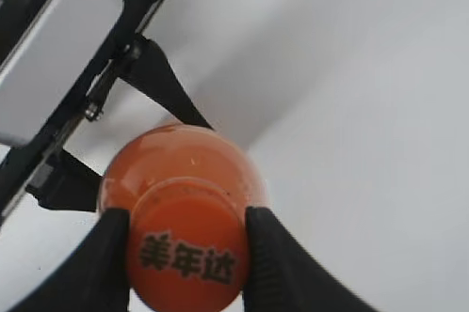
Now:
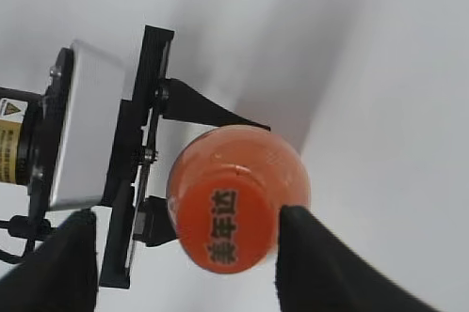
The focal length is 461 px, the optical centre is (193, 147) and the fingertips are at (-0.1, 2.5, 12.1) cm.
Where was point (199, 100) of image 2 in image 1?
[168, 76]
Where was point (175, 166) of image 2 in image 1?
[127, 148]
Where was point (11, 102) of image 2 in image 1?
out of view
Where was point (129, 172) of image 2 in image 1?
[59, 120]
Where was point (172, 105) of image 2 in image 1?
[137, 68]
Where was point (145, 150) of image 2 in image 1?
[89, 104]
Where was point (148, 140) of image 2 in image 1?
[93, 91]
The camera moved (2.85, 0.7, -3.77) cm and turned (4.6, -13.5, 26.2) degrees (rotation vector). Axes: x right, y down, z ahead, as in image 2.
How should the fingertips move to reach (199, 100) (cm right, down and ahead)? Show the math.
In image 1: (168, 76)
Lens distortion: small
Without the rotation = (168, 76) rotated by (-4.6, 13.5, -26.2) degrees = (253, 106)
Shift in x = 253 − 199 = 54 px
Pixels from centre = 253 − 193 = 60 px
Depth = (focal length × move right − pixels from centre × move ahead) / shift = (461 × 2.85 − 60 × (-3.77)) / 54 = (1313.85 − (-226.2)) / 54 = 1540.05 / 54 = 28.5 cm
Right of the camera = (x − centre x) × depth / focal length = (199 − 193) × 28.5 / 461 = 0.4 cm
Down from the camera = (y − centre y) × depth / focal length = (100 − 147) × 28.5 / 461 = -2.9 cm
Offset = (right, down, depth) − fingertips = (0.4, -2.9, 28.5) − (-0.1, 2.5, 12.1) = (0.5, -5.4, 16.4) cm
Between the fingers? no
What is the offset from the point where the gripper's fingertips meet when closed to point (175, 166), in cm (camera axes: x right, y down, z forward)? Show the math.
In image 1: (127, 148)
Lens distortion: small
Without the rotation = (127, 148) rotated by (-4.6, 13.5, -26.2) degrees = (248, 188)
Shift in x = 248 − 175 = 73 px
Pixels from centre = 248 − 193 = 55 px
Depth = (focal length × move right − pixels from centre × move ahead) / shift = (461 × 2.85 − 55 × (-3.77)) / 73 = (1313.85 − (-207.35)) / 73 = 1521.2 / 73 = 20.8 cm
Right of the camera = (x − centre x) × depth / focal length = (175 − 193) × 20.8 / 461 = -0.8 cm
Down from the camera = (y − centre y) × depth / focal length = (166 − 147) × 20.8 / 461 = 0.9 cm
Offset = (right, down, depth) − fingertips = (-0.8, 0.9, 20.8) − (-0.1, 2.5, 12.1) = (-0.7, -1.6, 8.7) cm
Between the fingers? no
